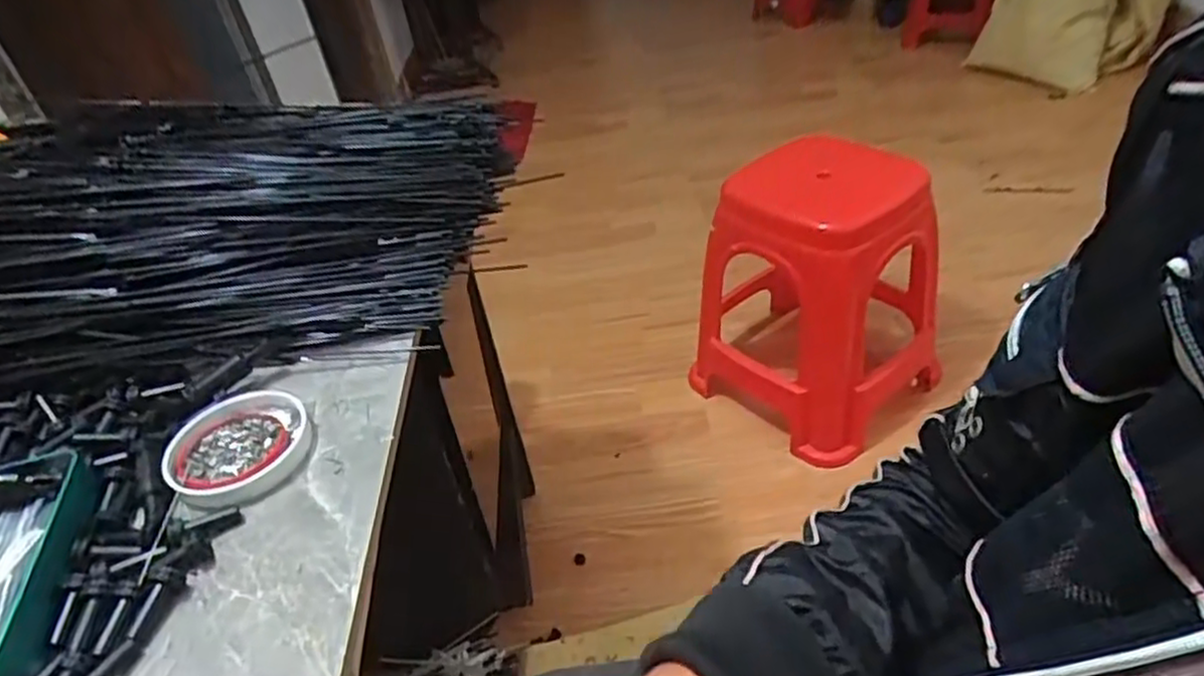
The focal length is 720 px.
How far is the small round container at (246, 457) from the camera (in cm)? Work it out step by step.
Edge pixels: (165, 482), (308, 411)
Real size ≈ 10.5 cm
Size in pixels = sqrt((308 - 165)^2 + (482 - 411)^2) = 160 px
Depth = focal length * real size / size in pixels = 720 * 10.5 / 160 = 47.2 cm
